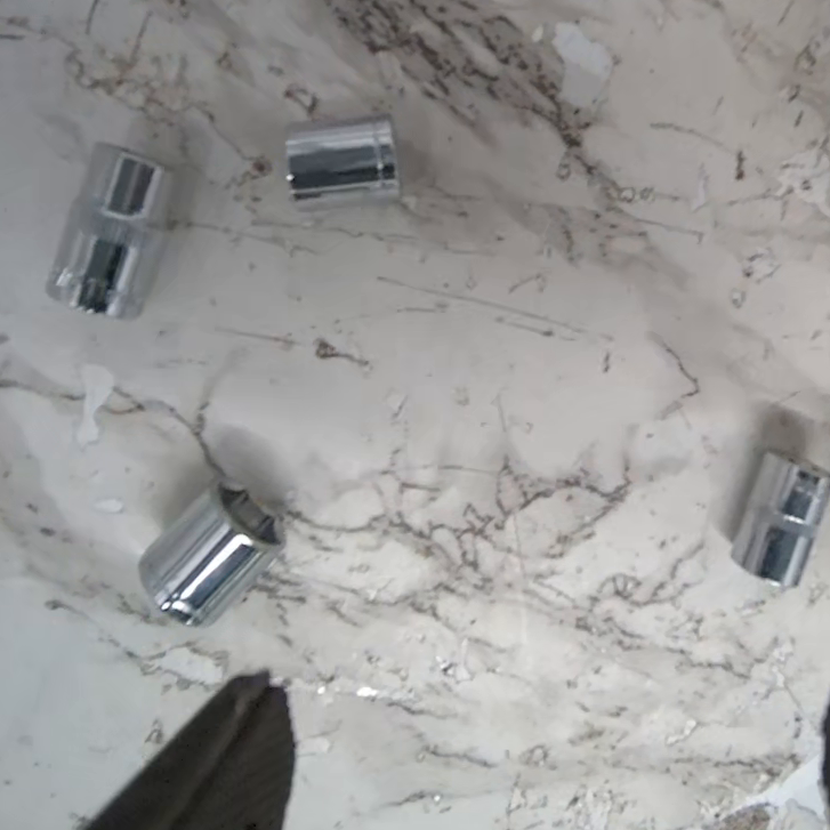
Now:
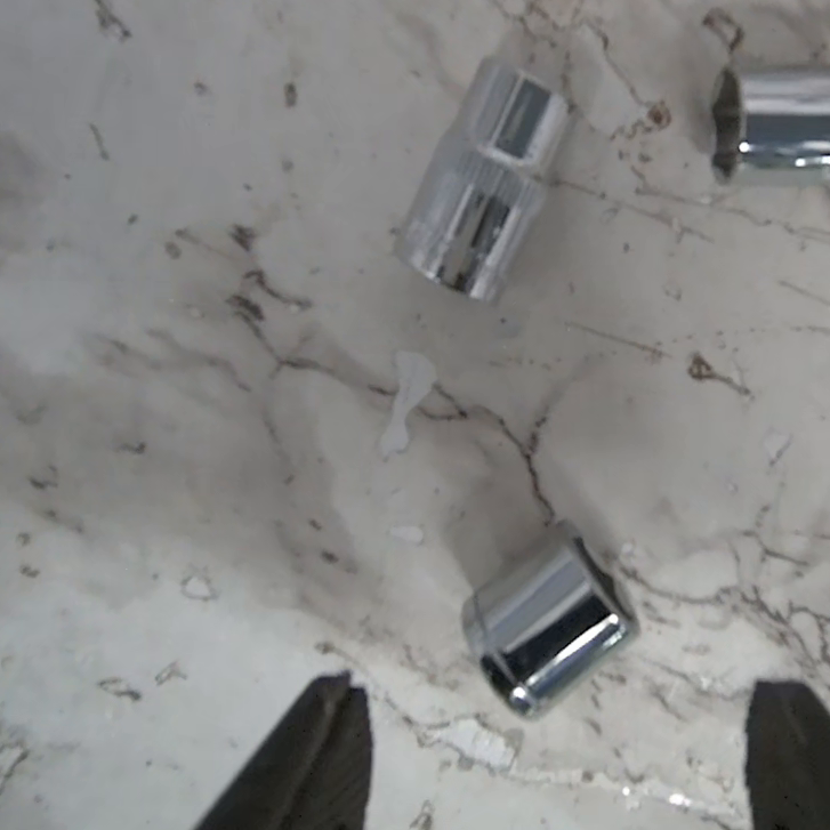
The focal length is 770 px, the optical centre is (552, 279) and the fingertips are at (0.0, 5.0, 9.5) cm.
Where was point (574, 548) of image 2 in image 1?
[223, 501]
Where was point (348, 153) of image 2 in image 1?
[21, 221]
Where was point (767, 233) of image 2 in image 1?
[361, 242]
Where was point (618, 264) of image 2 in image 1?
[247, 279]
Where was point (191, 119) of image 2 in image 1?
out of view
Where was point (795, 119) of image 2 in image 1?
[327, 163]
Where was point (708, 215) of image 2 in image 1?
[312, 234]
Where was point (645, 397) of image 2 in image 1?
[285, 377]
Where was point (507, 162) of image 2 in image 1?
[121, 218]
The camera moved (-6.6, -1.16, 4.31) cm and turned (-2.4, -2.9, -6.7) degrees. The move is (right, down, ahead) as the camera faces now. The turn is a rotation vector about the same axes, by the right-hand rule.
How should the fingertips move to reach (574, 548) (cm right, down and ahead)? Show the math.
In image 1: (223, 501)
Lens distortion: small
Corrected for the turn = (223, 501) rotated by (2.4, 2.9, 6.7) degrees = (250, 426)
Disparity in x = 250 − 574 = -324 px
Pixels from centre = 250 − 552 = -302 px
Depth = (focal length × move right − pixels from centre × move ahead) ÷ disparity = (770 × (-6.6) − (-302) × 4.31) ÷ (-324) = (-5082 − (-1301.62)) ÷ (-324) = -3780.38 ÷ (-324) = 11.7 cm
Right of the camera ≈ 0.3 cm
Down from the camera ≈ 3.8 cm
Offset = (right, down, depth) − fingertips = (0.3, 3.8, 11.7) − (0.0, 5.0, 9.5) = (0.3, -1.2, 2.2) cm
If I closed now, would that point be between the fingertips? no
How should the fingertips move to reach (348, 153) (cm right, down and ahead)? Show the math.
In image 1: (21, 221)
Lens distortion: small
Corrected for the turn = (21, 221) rotated by (2.4, 2.9, 6.7) degrees = (86, 133)
Disparity in x = 86 − 348 = -262 px
Pixels from centre = 86 − 552 = -466 px
Depth = (focal length × move right − pixels from centre × move ahead) ÷ disparity = (770 × (-6.6) − (-466) × 4.31) ÷ (-262) = (-5082 − (-2008.46)) ÷ (-262) = -3073.54 ÷ (-262) = 11.7 cm
Right of the camera = (x − centre x) × depth ÷ focal length = (348 − 552) × 11.7 ÷ 770 = -3.1 cm
Down from the camera = (y − centre y) × depth ÷ focal length = (153 − 279) × 11.7 ÷ 770 = -1.9 cm
Offset = (right, down, depth) − fingertips = (-3.1, -1.9, 11.7) − (0.0, 5.0, 9.5) = (-3.1, -6.9, 2.2) cm
If I closed now, would that point be between the fingertips? no
